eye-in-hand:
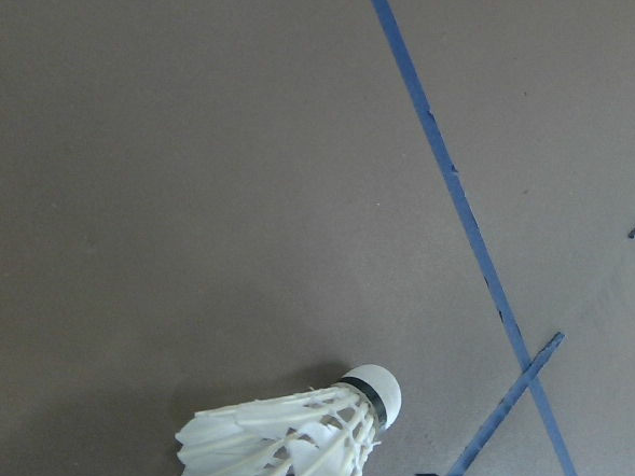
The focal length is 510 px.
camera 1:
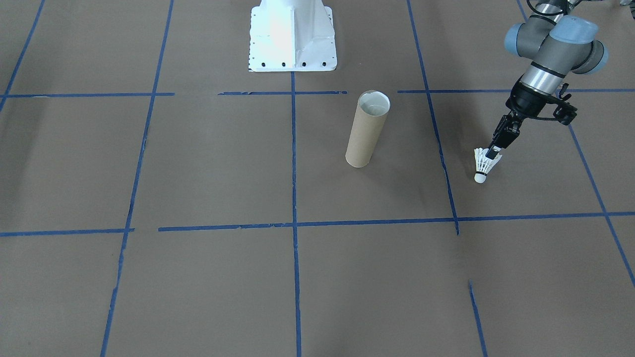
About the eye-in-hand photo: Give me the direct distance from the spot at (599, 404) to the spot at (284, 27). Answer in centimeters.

about 33.4 centimeters

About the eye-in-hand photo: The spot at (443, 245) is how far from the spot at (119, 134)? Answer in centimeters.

about 16.5 centimeters

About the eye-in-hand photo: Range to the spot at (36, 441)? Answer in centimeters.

about 15.9 centimeters

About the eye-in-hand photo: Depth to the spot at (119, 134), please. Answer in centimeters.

about 17.3 centimeters

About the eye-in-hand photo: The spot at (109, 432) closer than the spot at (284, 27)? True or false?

true

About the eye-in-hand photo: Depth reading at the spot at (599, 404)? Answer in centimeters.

about 35.9 centimeters

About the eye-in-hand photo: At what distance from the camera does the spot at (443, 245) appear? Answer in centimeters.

about 26.4 centimeters

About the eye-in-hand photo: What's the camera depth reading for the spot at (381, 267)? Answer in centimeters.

about 24.0 centimeters

